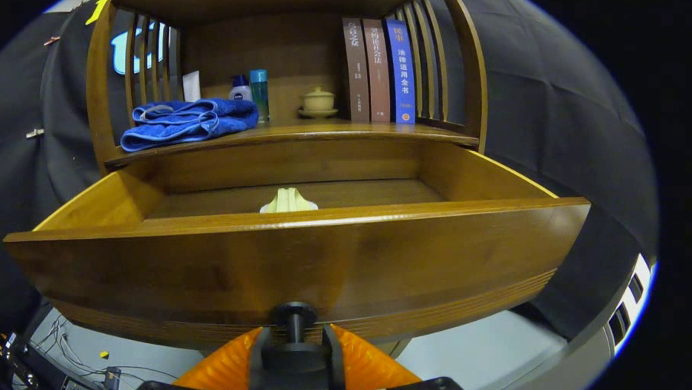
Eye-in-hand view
<question>Of point (386, 214) and the folded blue towel at (187, 121), which one is farther from the camera?</question>
<answer>folded blue towel at (187, 121)</answer>
<question>The cream lidded cup at (318, 101) to the wooden drawer at (293, 255), how far (cm)? Number only.</question>
<answer>46.5</answer>
<question>Let me know the depth of the countertop at (331, 130). (Unit: cm) Number only.</question>
<answer>30.3</answer>
